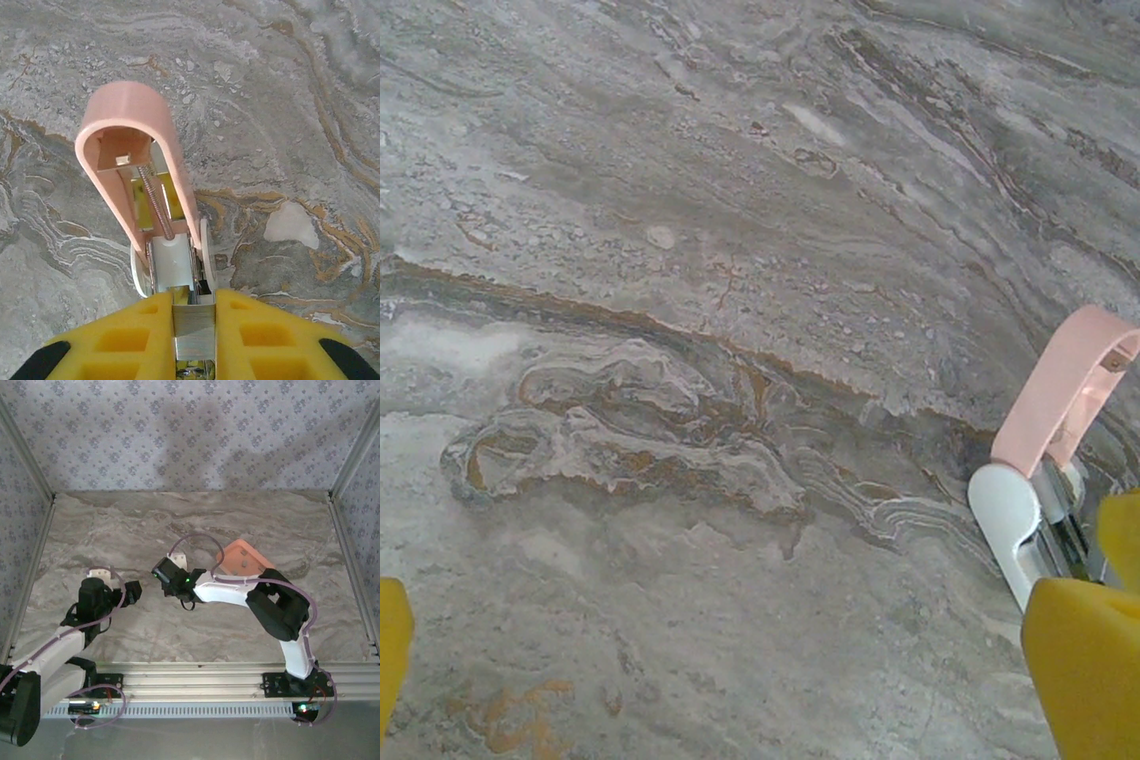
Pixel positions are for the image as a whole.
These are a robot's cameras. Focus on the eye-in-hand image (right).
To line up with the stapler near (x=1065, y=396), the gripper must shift right.
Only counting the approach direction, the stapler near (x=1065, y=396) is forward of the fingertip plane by 0.101 m.
